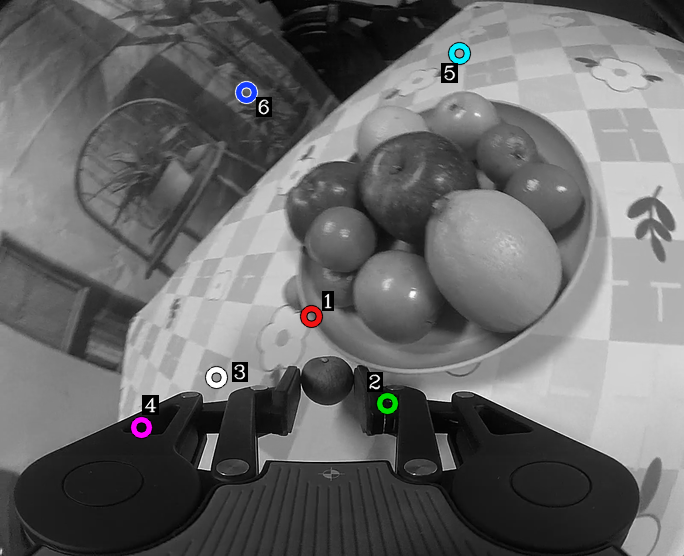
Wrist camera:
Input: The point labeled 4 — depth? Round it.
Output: 7 centimeters.
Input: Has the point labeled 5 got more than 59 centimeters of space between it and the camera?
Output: Nope.
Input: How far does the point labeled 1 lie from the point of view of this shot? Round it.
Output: 19 centimeters.
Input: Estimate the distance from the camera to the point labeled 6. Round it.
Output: 85 centimeters.
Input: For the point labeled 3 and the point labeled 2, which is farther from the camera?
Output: The point labeled 3.
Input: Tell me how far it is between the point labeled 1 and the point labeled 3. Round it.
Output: 14 centimeters.
